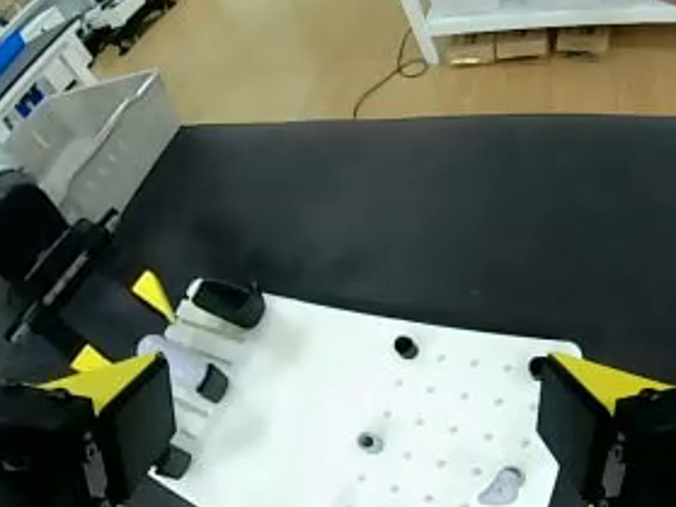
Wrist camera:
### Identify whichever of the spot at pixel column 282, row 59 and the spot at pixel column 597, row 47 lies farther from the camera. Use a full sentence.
Of the spot at pixel column 282, row 59 and the spot at pixel column 597, row 47, the one farther from the camera is the spot at pixel column 282, row 59.

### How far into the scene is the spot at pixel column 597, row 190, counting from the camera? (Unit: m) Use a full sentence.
From where the picture was taken, the spot at pixel column 597, row 190 is about 0.30 m away.

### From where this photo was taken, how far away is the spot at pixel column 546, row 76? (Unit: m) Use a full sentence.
The estimated depth of the spot at pixel column 546, row 76 from the camera is 1.46 m.

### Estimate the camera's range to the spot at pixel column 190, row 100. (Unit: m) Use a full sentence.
The spot at pixel column 190, row 100 lies at roughly 2.38 m from the camera.

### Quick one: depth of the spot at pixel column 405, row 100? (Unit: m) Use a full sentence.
The scene depth at the spot at pixel column 405, row 100 is 1.68 m.

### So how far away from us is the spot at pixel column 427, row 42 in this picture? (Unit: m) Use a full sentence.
The spot at pixel column 427, row 42 appears at a camera distance of 1.68 m.

